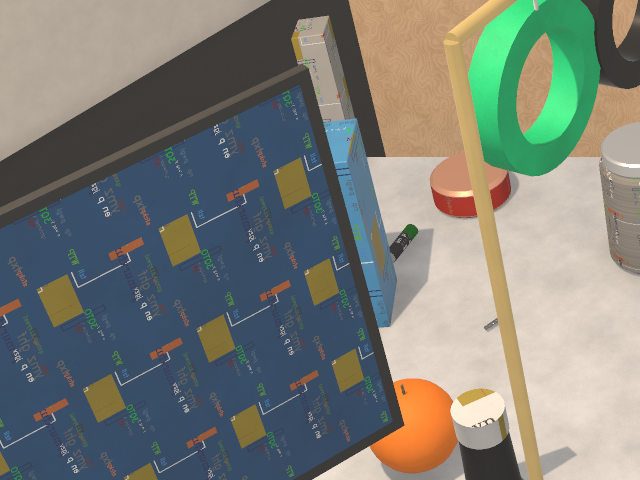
**Is the point at 64,369 nearer the camera than the battery near 403,241 is?
A. Yes B. No**
A. Yes

**Is the point at 621,162 nearer the camera than the can near 458,187 is?
A. No B. Yes**
B. Yes

**Is the point at 435,421 nearer the camera than the point at 49,387 is?
A. No B. Yes**
A. No

**Is the point at 72,386 nearer the camera than the point at 636,227 is?
A. Yes B. No**
A. Yes

**How far does the camera sit from the point at 218,203?
A. 47cm B. 82cm**
B. 82cm

**Based on this photo, what's the distance between the battery near 403,241 and the can near 458,187?
A. 2cm B. 4cm C. 8cm D. 17cm**
C. 8cm

**Can you estimate how far the point at 636,227 is from the point at 72,386?
A. 14cm B. 29cm C. 58cm D. 119cm**
C. 58cm

